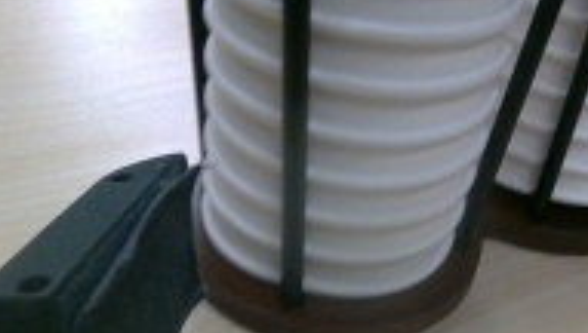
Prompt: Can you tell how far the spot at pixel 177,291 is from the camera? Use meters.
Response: 0.094

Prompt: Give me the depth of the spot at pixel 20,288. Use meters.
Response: 0.071

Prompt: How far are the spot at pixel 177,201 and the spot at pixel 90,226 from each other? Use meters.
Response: 0.015

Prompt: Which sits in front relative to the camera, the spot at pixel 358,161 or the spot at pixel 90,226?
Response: spot at pixel 90,226

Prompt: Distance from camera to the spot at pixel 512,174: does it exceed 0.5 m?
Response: Nope

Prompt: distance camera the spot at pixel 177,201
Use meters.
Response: 0.093

